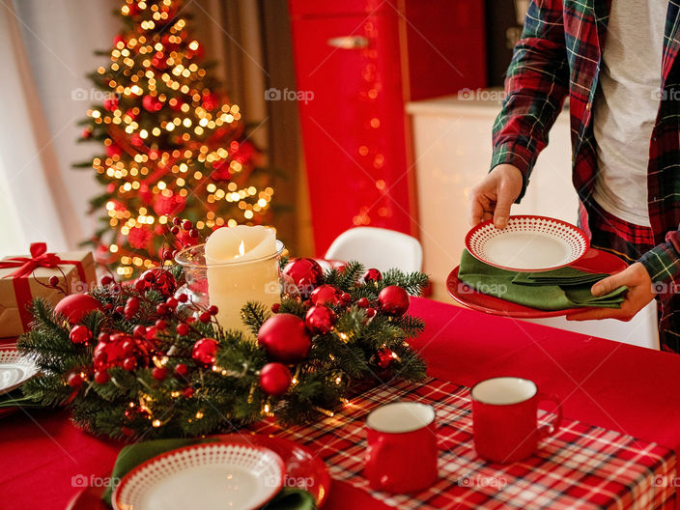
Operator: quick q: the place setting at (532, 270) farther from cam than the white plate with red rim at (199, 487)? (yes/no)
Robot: yes
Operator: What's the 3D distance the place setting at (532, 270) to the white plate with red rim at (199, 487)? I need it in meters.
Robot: about 0.58 m
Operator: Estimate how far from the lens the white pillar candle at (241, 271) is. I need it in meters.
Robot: about 1.73 m
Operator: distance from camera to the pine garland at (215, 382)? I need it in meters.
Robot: about 1.61 m
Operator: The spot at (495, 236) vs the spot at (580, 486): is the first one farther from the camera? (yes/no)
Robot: yes
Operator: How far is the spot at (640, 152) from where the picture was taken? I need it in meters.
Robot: about 2.14 m
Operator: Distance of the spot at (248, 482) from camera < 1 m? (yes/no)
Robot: no
